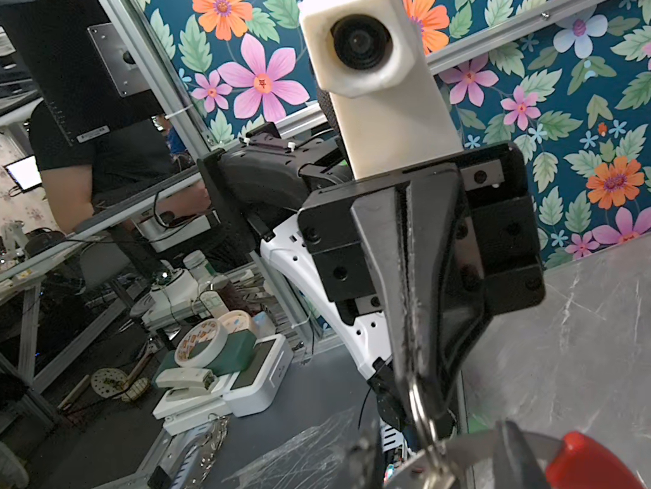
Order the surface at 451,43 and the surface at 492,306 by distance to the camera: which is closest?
surface at 492,306
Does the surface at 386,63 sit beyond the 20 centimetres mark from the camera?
no
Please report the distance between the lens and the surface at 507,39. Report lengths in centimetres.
58.7
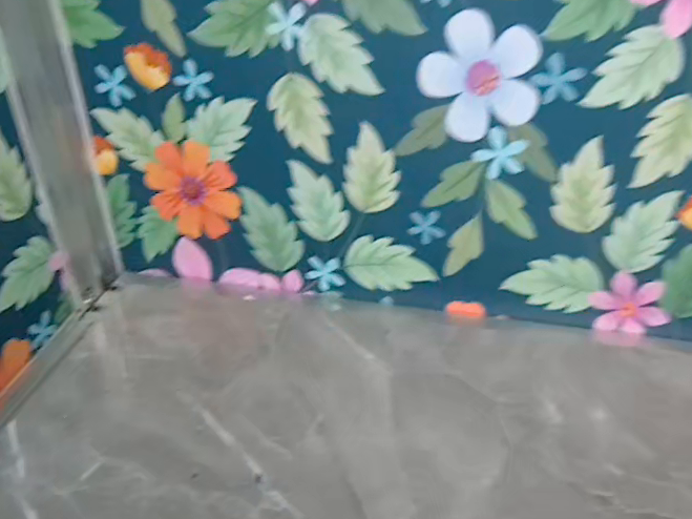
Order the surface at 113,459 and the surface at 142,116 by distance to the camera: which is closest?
surface at 113,459
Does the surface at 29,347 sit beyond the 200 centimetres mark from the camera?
no
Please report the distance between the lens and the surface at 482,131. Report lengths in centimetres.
52.1
